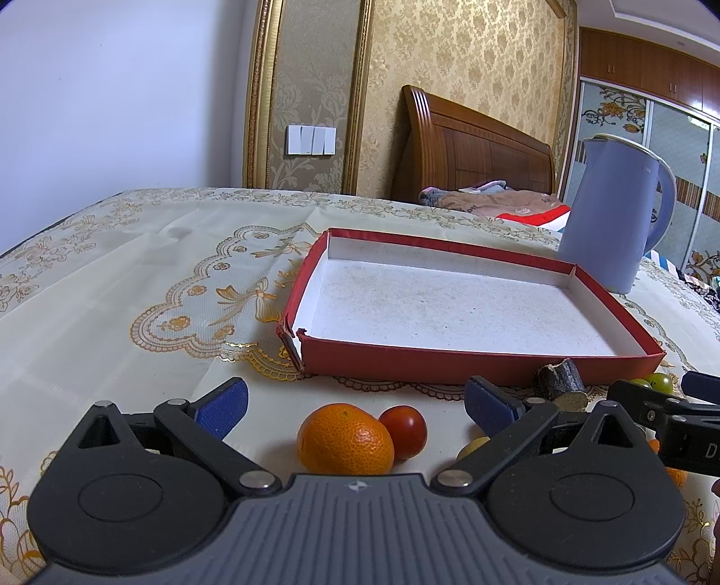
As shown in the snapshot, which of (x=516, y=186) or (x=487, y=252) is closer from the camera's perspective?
(x=487, y=252)

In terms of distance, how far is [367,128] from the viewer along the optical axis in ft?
3.622

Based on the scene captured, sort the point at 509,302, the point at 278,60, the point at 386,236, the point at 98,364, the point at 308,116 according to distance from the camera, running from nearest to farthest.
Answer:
the point at 98,364, the point at 509,302, the point at 386,236, the point at 278,60, the point at 308,116

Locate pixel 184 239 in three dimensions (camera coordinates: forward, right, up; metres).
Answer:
(0.382, -0.217, 0.075)

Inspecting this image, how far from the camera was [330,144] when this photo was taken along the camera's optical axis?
985 millimetres

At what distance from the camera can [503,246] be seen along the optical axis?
1.636ft

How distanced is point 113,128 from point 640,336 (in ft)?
3.544

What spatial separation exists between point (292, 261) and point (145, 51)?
2.648ft

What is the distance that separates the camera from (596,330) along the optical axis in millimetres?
291

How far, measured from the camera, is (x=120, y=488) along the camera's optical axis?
0.153 feet

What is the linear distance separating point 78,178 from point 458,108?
1475mm

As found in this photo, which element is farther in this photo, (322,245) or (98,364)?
(322,245)

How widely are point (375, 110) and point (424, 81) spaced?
318mm

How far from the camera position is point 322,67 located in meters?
0.841

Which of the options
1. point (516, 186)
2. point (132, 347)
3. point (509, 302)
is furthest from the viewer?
point (516, 186)

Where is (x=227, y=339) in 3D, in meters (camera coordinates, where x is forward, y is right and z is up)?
(0.222, -0.090, -0.028)

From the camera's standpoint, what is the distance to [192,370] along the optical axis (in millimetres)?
195

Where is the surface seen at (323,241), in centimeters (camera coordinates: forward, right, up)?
(33.0, -3.3, 5.7)

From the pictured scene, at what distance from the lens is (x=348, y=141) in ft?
3.387

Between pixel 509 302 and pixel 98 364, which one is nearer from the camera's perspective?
pixel 98 364

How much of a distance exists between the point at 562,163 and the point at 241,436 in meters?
3.345

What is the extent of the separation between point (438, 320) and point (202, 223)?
35.2 centimetres

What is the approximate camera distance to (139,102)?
24.69 inches
